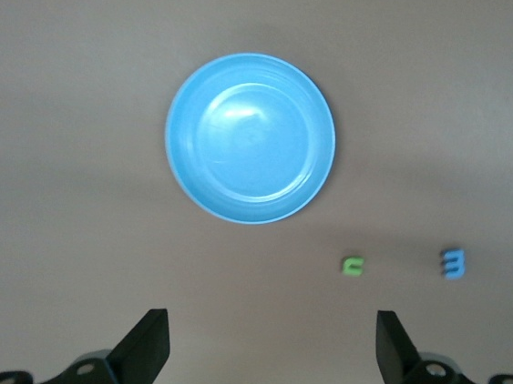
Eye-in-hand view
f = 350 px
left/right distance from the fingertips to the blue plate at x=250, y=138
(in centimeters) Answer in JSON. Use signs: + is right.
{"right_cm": -4.4}
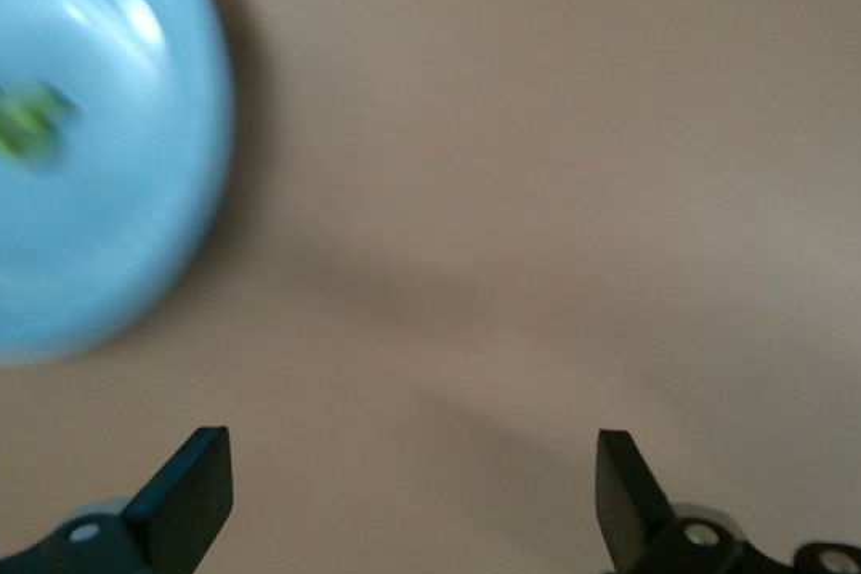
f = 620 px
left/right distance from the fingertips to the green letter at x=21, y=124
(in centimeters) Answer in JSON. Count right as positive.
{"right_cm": -15.9}
